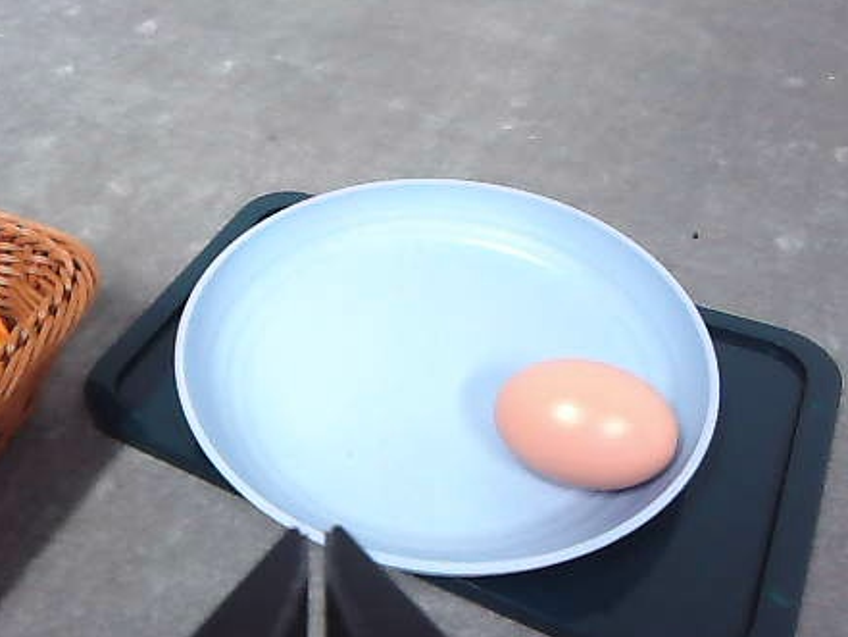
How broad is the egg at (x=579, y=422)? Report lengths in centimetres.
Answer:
4.2 cm
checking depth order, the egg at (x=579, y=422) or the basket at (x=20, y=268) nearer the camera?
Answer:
The egg
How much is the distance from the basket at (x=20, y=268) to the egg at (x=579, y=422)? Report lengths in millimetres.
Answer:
217 mm
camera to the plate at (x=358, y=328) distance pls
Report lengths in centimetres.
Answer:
36.3 cm
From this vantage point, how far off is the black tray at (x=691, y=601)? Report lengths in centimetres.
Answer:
27.8 cm
